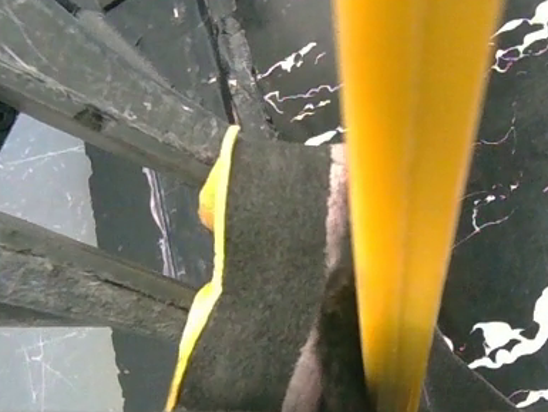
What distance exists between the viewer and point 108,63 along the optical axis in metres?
0.086

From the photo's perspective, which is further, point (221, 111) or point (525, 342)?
point (221, 111)

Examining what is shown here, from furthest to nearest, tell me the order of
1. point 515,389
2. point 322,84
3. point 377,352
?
point 322,84 > point 515,389 > point 377,352

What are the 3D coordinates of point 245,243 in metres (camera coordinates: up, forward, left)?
(-0.004, 0.072, 0.003)

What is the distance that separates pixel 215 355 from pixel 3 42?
0.151ft

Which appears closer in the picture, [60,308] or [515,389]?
[60,308]

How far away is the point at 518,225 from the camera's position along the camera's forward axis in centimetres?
29.1

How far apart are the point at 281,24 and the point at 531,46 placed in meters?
0.171

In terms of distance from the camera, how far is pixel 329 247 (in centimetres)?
7.0

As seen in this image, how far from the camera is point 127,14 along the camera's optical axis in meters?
0.509

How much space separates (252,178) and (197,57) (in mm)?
394

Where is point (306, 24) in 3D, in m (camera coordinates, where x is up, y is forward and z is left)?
(0.117, 0.406, -0.022)

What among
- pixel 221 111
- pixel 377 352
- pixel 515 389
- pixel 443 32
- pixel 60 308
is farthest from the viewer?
pixel 221 111

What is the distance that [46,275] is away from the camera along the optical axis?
85 mm

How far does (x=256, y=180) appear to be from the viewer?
7.5cm

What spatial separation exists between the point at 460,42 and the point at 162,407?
1.226 ft

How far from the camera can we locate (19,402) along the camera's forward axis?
17.83 inches

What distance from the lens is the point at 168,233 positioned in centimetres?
41.9

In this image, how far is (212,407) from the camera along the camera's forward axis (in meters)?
0.069

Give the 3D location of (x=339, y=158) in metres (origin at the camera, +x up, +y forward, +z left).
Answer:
(0.006, 0.074, -0.008)

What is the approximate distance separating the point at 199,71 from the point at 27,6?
0.372 m

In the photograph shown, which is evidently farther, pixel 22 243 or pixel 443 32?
pixel 22 243

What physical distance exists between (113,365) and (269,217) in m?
0.370
